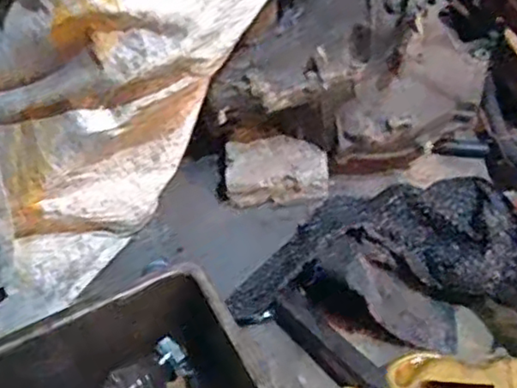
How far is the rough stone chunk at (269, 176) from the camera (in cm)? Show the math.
Edge pixels: (222, 174), (328, 166)
Real size ≈ 17.5 cm
Size in the image = sqrt((328 - 222)^2 + (174 - 166)^2) = 106 px
Focal length ≈ 650 px
Distance = focal length * real size / size in the image = 650 * 17.5 / 106 = 107.3 cm
